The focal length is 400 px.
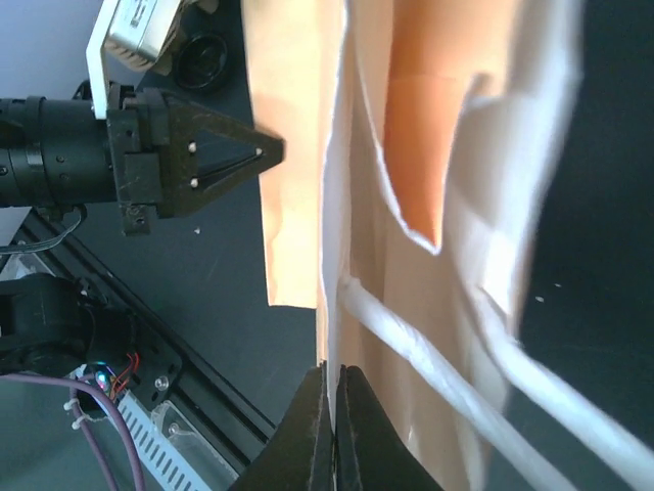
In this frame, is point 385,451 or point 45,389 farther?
point 45,389

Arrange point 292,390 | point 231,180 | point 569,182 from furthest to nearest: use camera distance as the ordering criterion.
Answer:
point 292,390 > point 569,182 > point 231,180

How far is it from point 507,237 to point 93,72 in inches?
12.17

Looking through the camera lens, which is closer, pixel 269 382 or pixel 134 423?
pixel 269 382

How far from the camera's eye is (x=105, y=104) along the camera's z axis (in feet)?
0.68

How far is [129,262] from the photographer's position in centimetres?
51.3

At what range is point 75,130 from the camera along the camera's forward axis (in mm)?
205

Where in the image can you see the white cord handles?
(429, 359)

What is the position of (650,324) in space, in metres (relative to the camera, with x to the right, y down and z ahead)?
(0.237, 0.056, 0.286)

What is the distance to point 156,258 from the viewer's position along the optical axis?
1.626 feet

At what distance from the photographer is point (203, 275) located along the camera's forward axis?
459mm

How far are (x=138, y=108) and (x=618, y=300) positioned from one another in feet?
1.14

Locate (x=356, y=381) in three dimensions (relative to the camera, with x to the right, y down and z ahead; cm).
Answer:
(0.7, 2.7, 8.0)

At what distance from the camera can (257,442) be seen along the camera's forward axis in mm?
385

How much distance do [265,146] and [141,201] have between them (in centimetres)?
8.8

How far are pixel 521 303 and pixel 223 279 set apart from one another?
0.30 m

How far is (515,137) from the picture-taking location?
0.34 meters

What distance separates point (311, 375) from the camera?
0.08 m
